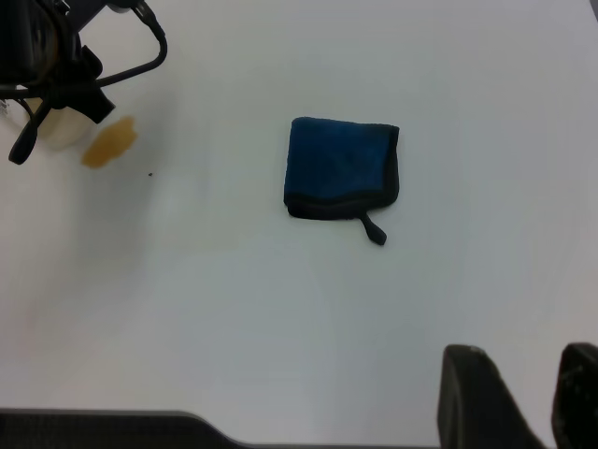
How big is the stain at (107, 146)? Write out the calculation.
Physical size ≈ 7.4 cm
Endpoints: (88, 166), (134, 120)
Size in pixels = √((134 - 88)² + (166 - 120)²) = 65 px
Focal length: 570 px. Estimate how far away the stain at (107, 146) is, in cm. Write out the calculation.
Depth = focal length · physical size / size in pixels = 570 · 7.4 / 65 = 64.9 cm
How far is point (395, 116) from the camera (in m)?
0.637
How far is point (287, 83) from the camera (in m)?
0.669
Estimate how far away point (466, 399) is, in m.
0.097
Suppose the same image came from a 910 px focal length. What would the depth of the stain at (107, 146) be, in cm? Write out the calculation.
Depth = focal length · physical size / size in pixels = 910 · 7.4 / 65 = 103.6 cm
